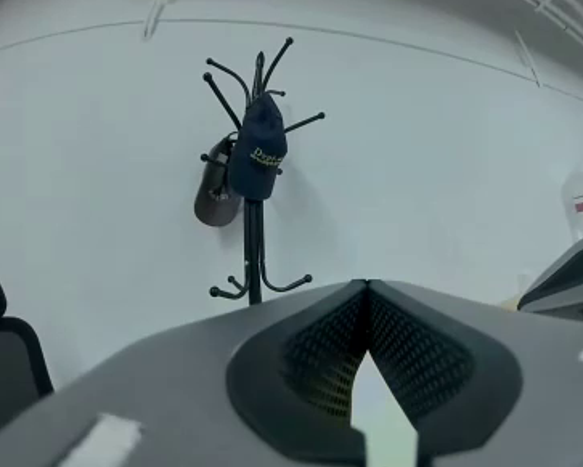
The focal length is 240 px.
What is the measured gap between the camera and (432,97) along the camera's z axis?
88.2 centimetres

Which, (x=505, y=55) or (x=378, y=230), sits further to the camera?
(x=505, y=55)

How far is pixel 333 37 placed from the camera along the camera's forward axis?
882mm

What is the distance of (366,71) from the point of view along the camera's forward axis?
87.4 cm

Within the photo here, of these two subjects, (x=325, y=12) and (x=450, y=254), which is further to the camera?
(x=325, y=12)

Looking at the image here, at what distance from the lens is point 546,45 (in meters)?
1.02

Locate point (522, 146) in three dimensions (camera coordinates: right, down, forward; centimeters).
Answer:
(128.0, -42.1, 89.1)

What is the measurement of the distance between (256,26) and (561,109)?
229.5cm

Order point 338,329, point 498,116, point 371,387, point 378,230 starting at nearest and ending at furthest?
point 338,329 < point 371,387 < point 378,230 < point 498,116

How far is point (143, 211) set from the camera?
2.577ft

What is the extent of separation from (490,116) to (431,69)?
1.422 ft

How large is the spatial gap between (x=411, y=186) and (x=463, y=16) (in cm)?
154.5

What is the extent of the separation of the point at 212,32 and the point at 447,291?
1.46 m

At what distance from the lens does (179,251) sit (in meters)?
0.79

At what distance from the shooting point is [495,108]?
90.0cm

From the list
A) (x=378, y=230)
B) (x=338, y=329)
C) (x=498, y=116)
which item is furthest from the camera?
(x=498, y=116)

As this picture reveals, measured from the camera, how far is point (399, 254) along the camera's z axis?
818 mm

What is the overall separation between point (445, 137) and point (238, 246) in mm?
961

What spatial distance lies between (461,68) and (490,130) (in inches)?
16.85

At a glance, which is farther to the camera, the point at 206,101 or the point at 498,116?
the point at 498,116

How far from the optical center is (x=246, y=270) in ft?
1.98

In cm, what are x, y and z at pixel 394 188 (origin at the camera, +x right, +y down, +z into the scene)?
(37.9, -15.8, 83.5)

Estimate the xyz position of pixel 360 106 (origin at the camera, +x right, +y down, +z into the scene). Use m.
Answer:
(0.264, -0.511, 0.858)
